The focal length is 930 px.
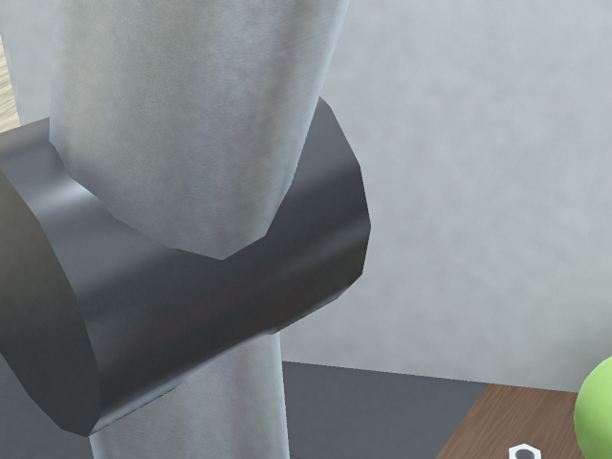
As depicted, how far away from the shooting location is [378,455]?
0.506 metres

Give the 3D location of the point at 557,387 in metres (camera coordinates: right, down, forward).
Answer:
(0.148, 0.093, 0.543)

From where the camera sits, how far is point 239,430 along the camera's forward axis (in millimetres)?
343

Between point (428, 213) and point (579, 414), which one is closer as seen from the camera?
point (579, 414)

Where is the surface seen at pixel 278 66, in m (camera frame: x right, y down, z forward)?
(-0.007, -0.042, 0.237)

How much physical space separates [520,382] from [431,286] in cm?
8.2

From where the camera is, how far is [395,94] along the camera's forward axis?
0.476 metres

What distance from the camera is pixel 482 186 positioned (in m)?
0.490

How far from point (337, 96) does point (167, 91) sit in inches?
10.05

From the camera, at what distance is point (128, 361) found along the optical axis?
0.280m

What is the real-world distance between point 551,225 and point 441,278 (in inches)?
2.74

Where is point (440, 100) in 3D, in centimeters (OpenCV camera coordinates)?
(6.8, -6.5, 47.2)

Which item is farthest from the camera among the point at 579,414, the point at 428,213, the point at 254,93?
the point at 428,213

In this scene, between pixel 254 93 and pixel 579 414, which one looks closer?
pixel 254 93

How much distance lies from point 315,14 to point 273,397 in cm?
17.2

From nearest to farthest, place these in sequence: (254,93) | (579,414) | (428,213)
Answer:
(254,93)
(579,414)
(428,213)

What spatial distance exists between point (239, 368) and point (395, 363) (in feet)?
0.809

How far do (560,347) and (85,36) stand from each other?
373 millimetres

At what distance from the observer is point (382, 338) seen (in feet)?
1.821

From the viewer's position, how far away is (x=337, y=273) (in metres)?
0.335

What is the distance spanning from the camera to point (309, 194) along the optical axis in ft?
1.026

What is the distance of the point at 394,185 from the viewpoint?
503 mm
